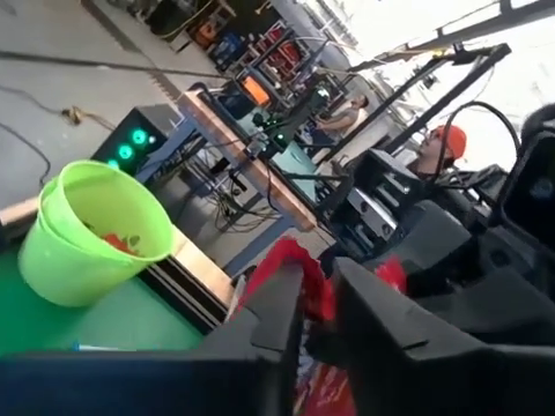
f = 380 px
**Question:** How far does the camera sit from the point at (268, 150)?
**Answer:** About 166.2 cm

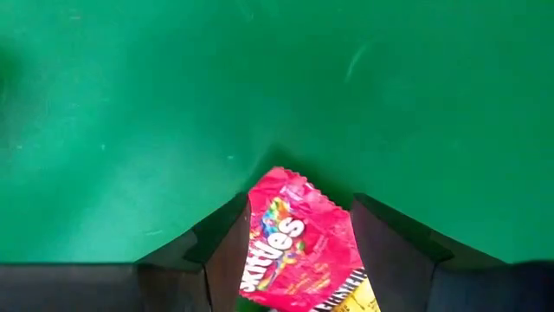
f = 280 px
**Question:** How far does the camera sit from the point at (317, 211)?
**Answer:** About 12.2 cm

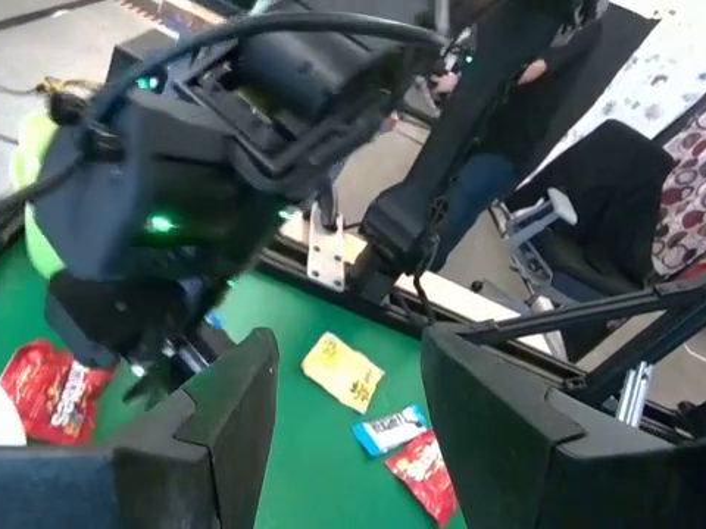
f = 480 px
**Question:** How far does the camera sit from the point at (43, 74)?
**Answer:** About 229.4 cm

